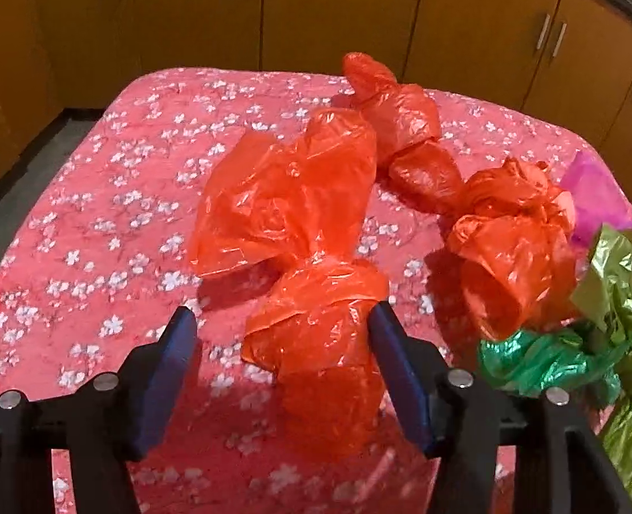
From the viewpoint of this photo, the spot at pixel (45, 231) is 17.0 cm away.
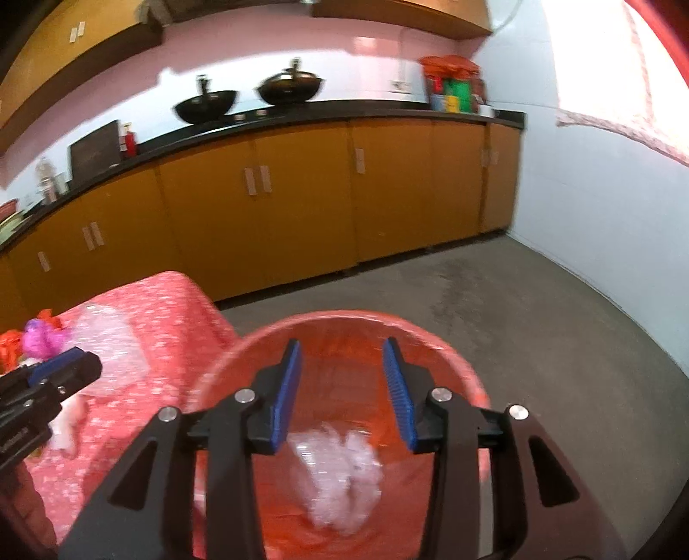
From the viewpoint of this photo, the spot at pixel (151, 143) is 101.9 cm away.
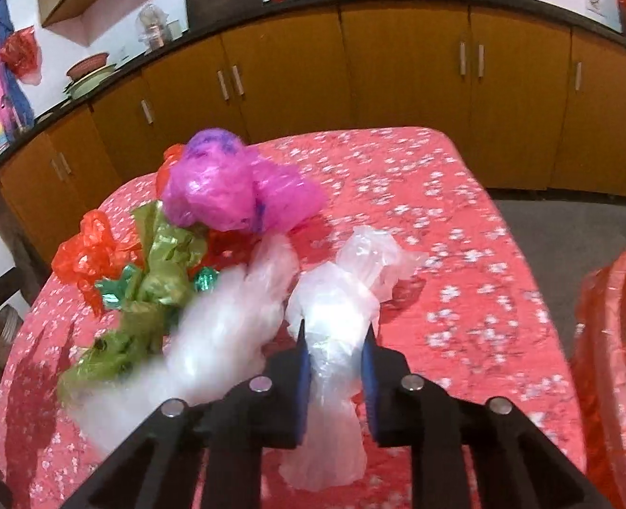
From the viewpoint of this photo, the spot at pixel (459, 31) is 57.1 cm away.
